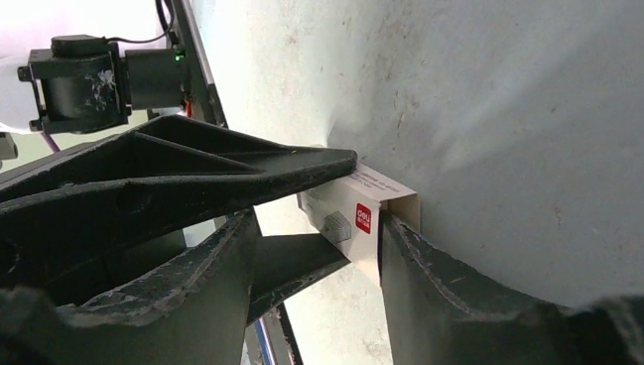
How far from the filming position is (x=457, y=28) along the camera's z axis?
0.367ft

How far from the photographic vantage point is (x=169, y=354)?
64 millimetres

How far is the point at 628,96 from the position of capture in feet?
0.25

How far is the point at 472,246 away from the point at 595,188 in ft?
0.13

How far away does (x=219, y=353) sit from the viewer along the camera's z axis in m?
0.10

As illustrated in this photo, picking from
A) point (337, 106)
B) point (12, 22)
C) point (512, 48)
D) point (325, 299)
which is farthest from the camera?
point (12, 22)

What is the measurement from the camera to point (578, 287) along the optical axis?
0.09m

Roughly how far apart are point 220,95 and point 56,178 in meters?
0.27

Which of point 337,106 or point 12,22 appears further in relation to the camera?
point 12,22

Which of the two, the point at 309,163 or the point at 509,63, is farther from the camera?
the point at 309,163

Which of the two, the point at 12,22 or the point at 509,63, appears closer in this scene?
the point at 509,63

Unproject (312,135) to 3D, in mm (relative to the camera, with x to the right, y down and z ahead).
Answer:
(-5, -23, 207)

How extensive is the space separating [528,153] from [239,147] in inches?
3.73

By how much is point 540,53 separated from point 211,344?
0.305 feet

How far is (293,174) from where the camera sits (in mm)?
139

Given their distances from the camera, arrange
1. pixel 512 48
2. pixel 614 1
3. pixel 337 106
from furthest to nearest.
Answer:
pixel 337 106, pixel 512 48, pixel 614 1

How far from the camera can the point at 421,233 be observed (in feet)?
0.46

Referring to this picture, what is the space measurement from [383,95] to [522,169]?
0.06 m

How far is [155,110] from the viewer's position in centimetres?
46.6

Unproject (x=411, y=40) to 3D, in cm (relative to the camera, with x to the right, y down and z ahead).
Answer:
(2.7, -4.4, 12.9)

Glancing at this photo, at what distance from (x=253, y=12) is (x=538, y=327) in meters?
0.26

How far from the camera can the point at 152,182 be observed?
0.378ft

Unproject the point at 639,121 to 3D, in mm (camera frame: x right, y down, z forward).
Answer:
(57, -11, 76)
